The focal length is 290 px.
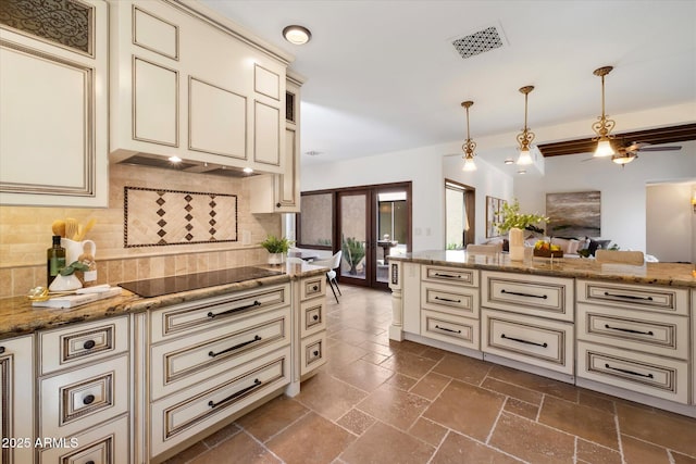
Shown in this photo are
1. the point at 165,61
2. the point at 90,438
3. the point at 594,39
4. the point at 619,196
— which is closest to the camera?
the point at 90,438

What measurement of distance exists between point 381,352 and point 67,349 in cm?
240

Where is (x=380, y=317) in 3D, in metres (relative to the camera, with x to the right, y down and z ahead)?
(0.44, 1.19, 4.03)

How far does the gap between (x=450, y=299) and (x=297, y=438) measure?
6.00ft

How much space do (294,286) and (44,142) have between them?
155 centimetres

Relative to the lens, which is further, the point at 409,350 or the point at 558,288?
the point at 409,350

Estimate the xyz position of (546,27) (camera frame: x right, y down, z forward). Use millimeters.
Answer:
(1368, -1409, 2004)

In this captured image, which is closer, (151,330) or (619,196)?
(151,330)

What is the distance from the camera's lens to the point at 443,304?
9.64ft

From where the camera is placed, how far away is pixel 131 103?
155 centimetres

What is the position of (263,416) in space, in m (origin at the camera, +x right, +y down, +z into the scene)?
(-0.57, 1.25, 1.97)

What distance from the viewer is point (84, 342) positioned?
1280mm

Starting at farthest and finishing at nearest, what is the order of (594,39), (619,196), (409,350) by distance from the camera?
1. (619,196)
2. (409,350)
3. (594,39)

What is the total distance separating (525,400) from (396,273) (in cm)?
157

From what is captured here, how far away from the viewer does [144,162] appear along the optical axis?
6.31ft

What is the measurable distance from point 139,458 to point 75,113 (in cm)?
174

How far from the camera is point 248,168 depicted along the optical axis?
2115 mm

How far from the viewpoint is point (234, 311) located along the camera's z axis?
1.80 metres

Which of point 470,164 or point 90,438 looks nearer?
point 90,438

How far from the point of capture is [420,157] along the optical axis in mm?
5168

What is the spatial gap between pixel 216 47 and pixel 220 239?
1.40m

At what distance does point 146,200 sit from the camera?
2.02 m

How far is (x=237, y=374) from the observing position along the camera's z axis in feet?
6.04
